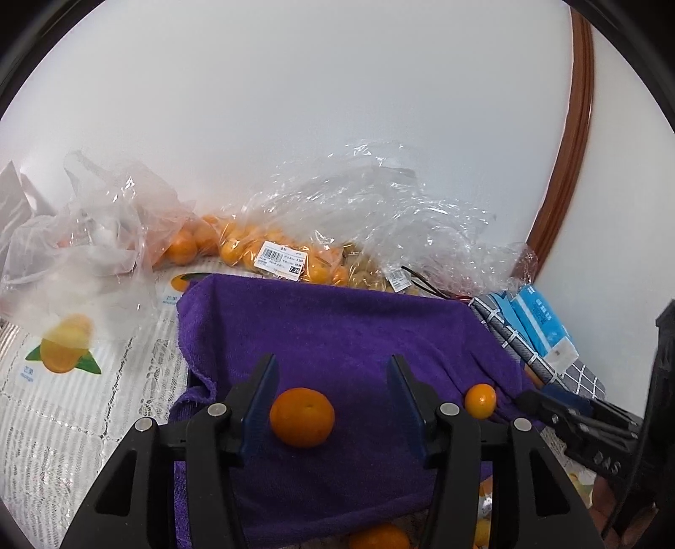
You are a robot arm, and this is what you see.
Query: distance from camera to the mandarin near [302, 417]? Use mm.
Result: Measured from the camera, the mandarin near [302, 417] is 139 millimetres away.
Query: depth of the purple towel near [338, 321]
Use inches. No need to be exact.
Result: The depth of the purple towel near [338, 321] is 11 inches.
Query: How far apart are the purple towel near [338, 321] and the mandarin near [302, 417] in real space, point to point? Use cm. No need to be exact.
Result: The estimated distance from the mandarin near [302, 417] to the purple towel near [338, 321] is 14 centimetres.
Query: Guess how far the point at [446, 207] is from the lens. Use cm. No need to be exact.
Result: In this image, the depth of the point at [446, 207] is roughly 38 centimetres.
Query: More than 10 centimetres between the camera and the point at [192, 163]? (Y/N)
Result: Y.
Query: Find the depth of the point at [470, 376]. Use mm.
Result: The point at [470, 376] has a depth from the camera of 252 millimetres.
